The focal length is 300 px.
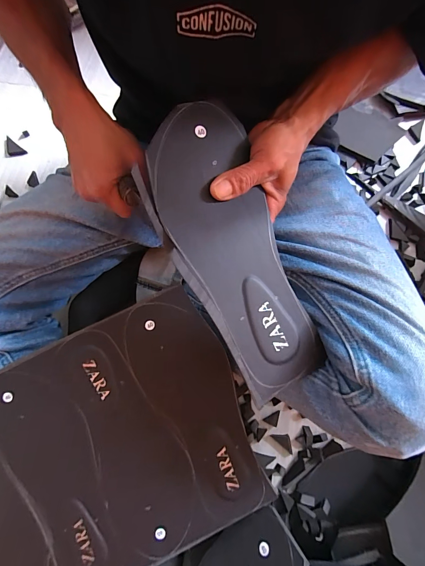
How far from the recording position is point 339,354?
255 mm

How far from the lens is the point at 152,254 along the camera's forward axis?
440 mm

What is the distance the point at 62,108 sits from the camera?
0.935ft

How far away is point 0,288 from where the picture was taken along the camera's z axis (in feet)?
1.173

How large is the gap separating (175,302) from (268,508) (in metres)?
0.248

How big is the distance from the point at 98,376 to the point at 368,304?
0.942 ft

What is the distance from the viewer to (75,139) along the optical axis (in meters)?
0.291

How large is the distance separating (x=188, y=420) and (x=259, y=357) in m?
0.135

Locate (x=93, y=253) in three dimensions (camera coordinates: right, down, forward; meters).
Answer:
(-0.148, -0.039, 0.387)

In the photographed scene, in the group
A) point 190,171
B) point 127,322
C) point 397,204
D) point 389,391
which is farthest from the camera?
point 397,204

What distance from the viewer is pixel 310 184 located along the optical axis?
1.153ft

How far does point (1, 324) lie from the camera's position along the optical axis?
353mm

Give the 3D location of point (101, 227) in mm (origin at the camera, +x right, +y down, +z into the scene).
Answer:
(-136, -71, 377)

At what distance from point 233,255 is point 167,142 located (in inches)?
4.33

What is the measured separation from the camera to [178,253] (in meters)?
0.253

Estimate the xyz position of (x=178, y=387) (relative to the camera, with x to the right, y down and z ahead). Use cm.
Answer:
(-3.6, 11.3, 34.7)

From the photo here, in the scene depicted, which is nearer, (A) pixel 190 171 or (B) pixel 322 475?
(A) pixel 190 171

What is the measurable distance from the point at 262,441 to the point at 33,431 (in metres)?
0.283

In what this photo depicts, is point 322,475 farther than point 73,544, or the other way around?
point 322,475

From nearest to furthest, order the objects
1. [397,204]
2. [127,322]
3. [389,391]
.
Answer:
1. [389,391]
2. [127,322]
3. [397,204]

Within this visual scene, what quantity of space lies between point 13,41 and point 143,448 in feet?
1.439

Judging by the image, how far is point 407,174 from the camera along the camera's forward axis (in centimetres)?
50.9

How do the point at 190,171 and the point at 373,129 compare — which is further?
the point at 373,129
